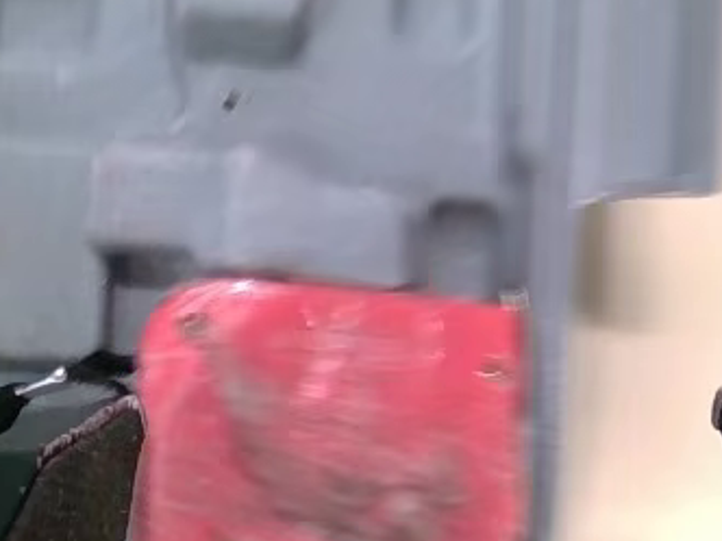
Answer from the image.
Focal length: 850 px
In the actual world, the spot at pixel (283, 90) is how far from the spot at pixel (414, 403)?
(A) 1.0in
(B) 0.7in
(C) 1.4in
(D) 2.1in

D

depth of the spot at pixel (466, 196)
(A) 5.5in
(B) 3.0in
(C) 19.2in
(D) 10.3in

A

So how far is the spot at pixel (201, 229) from the spot at pixel (466, 196)?
(A) 1.0in
(B) 1.7in

B

Give the depth of the spot at pixel (414, 403) relative to the camera.
(A) 3.6in
(B) 5.0in

B

Does the spot at pixel (183, 92) sit beyond the 2.8in mark from the camera?
(A) No
(B) Yes

B

